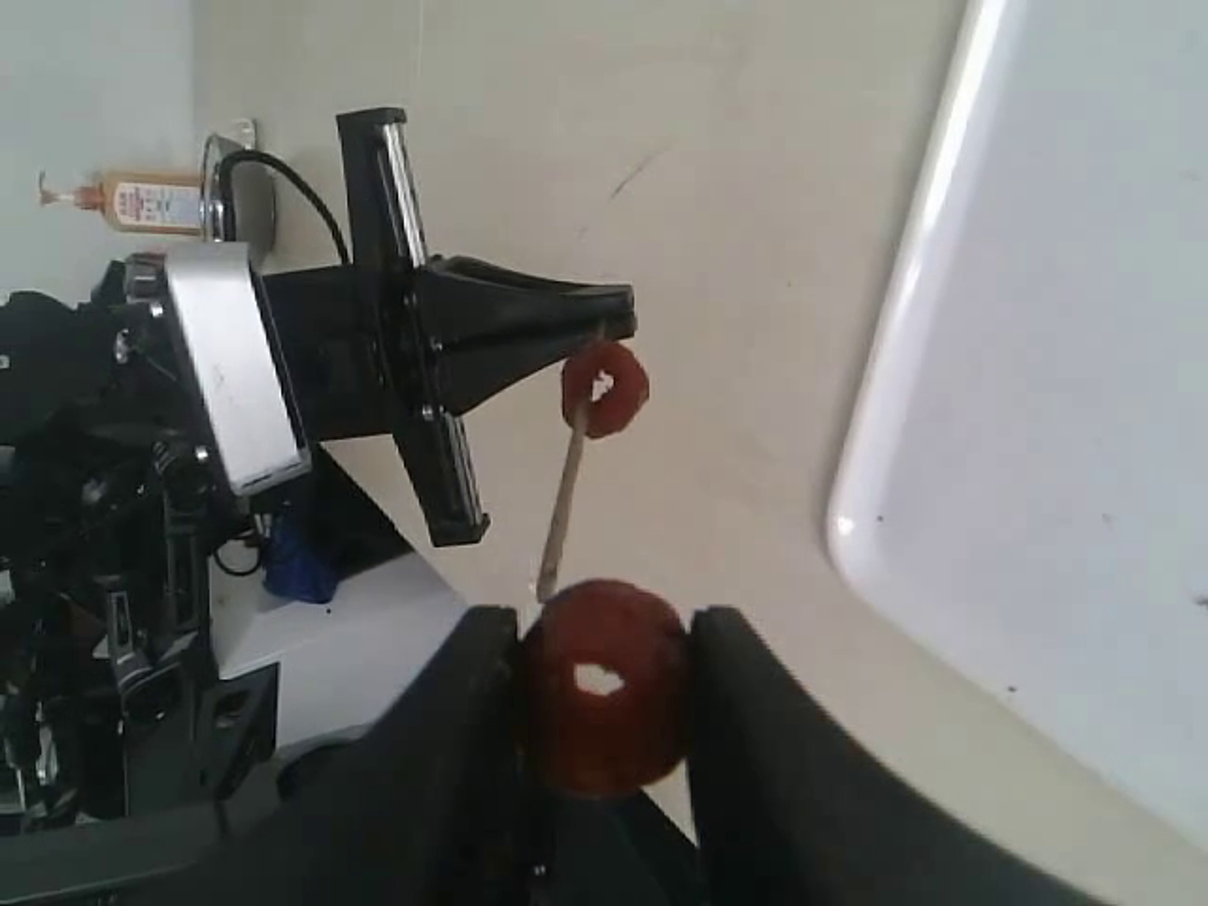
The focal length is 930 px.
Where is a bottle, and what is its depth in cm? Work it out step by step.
Pixel: (140, 202)
Edges: (118, 229), (121, 173)
Size in the image = sqrt((121 - 118)^2 + (229 - 173)^2) = 56 px
True size: about 8.6 cm
Depth = focal length * true size / size in the image = 930 * 8.6 / 56 = 142.8 cm
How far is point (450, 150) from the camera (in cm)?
77.4
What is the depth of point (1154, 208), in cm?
29.0
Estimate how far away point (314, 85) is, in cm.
111.9
